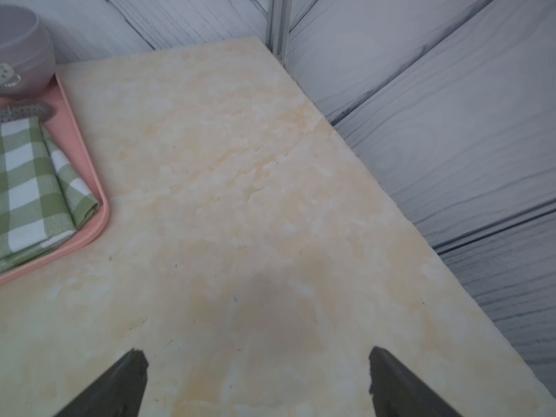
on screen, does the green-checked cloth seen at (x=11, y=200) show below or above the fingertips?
In the photo, the green-checked cloth seen at (x=11, y=200) is above the fingertips.
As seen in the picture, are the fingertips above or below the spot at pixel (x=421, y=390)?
In the picture, the fingertips are above the spot at pixel (x=421, y=390).
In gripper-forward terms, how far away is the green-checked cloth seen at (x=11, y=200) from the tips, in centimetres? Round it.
12 cm in the pointing direction.
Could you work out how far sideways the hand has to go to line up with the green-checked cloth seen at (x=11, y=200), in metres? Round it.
0.21 m left, approximately.
